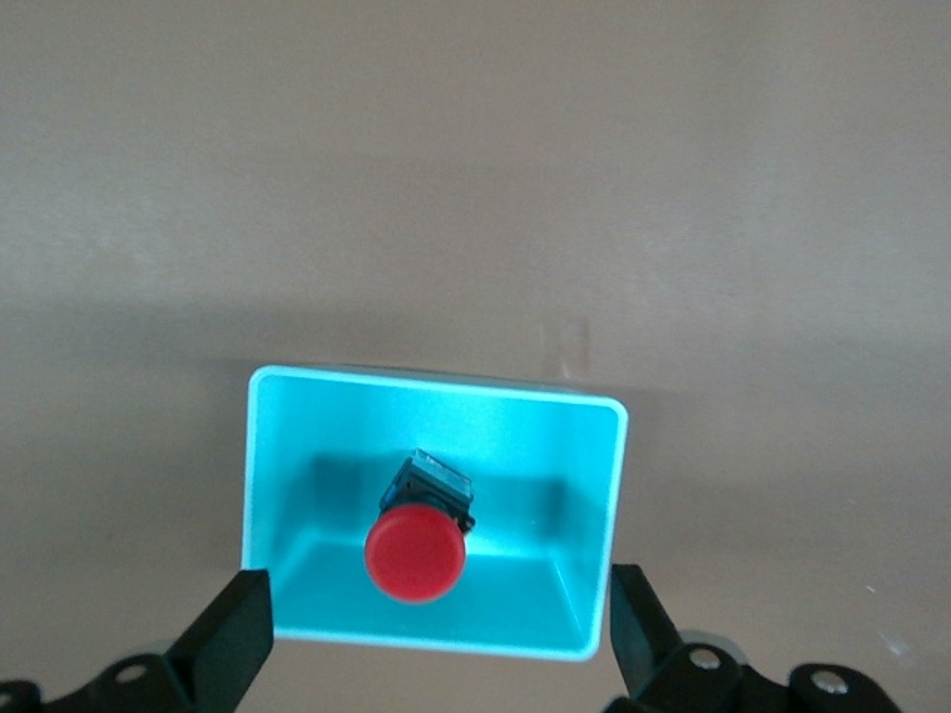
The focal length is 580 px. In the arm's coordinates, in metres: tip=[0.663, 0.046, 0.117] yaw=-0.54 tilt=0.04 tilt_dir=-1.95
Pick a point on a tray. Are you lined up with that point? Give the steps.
Tray: at (595, 490)
Spot straight below the gripper: (452, 505)
Gap right in the picture ≈ 0.060 m
Gap up in the picture ≈ -0.003 m
Picture right, in the arm's axes = (cos(yaw), sin(yaw)) = (cos(-0.54), sin(-0.54)) = (0.858, -0.514)
Picture up, in the arm's axes = (-sin(yaw), cos(yaw)) = (0.514, 0.858)
Move = gap right × picture right + gap up × picture up = 0.060 × (0.858, -0.514) + (-0.003) × (0.514, 0.858) = (0.050, -0.033) m
Target = tip + move = (0.663, 0.046) + (0.050, -0.033) = (0.713, 0.013) m
Length of the move = √(0.050² + (-0.033)²) = 0.060 m
Lined up (within 0.02 m)? 0.060 ≥ 0.02, so no
